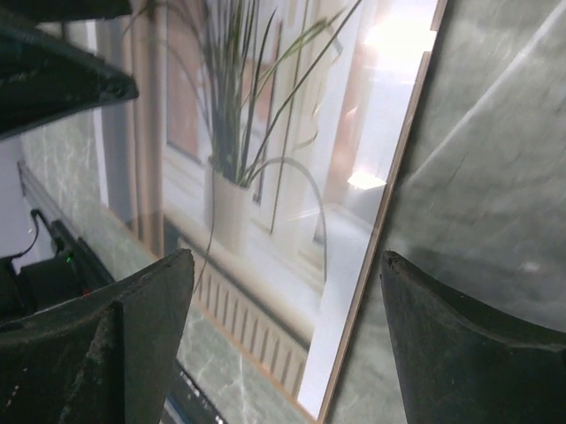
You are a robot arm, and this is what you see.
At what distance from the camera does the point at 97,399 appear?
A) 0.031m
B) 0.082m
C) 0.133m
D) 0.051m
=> B
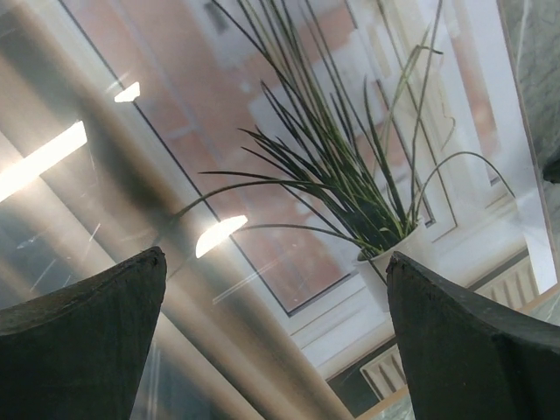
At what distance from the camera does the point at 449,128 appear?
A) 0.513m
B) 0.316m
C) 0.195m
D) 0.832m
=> C
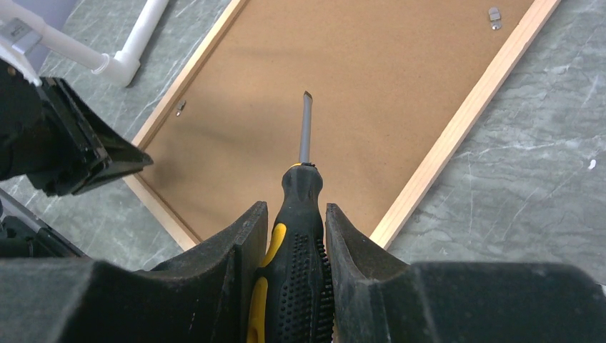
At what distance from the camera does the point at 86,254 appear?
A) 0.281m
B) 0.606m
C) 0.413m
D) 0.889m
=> C
